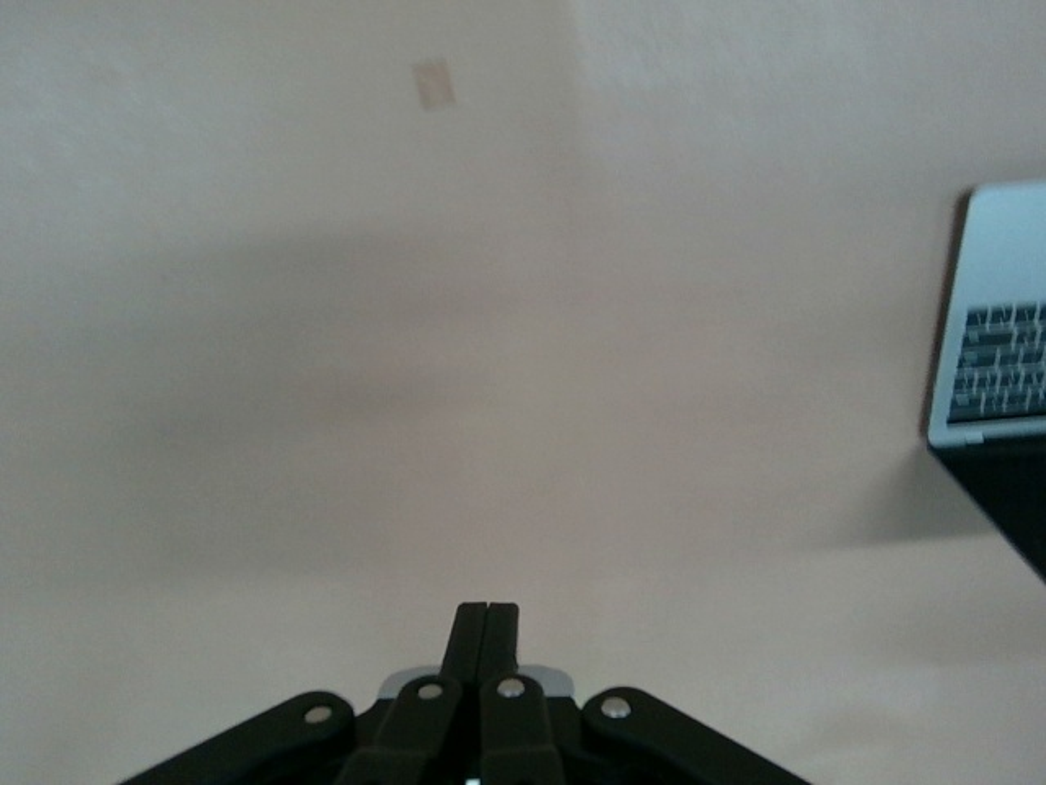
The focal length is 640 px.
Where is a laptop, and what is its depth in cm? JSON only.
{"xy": [986, 424], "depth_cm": 53.1}
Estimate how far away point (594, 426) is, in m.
0.532
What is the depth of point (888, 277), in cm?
48.6
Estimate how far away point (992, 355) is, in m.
0.506
